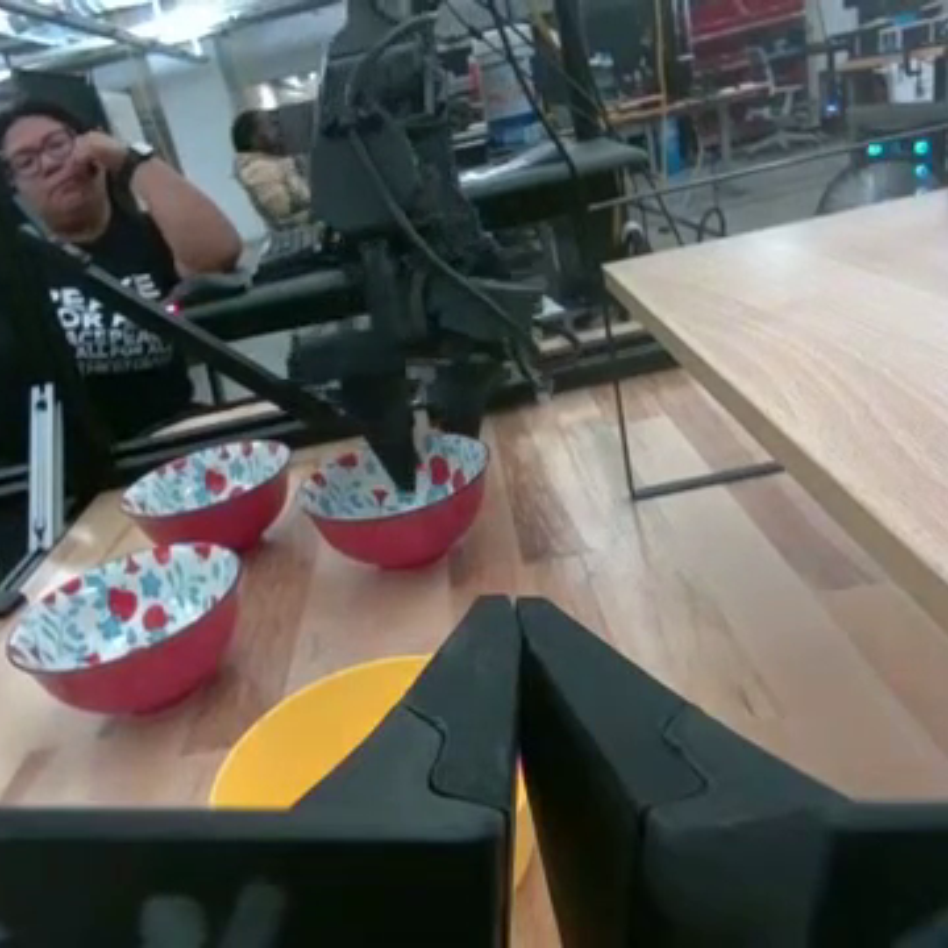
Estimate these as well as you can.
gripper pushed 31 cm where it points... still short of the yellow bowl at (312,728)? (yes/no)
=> no
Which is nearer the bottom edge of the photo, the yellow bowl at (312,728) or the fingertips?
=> The yellow bowl at (312,728) is closer to the bottom edge than the fingertips.
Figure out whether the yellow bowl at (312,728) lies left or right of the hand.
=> The yellow bowl at (312,728)? left.
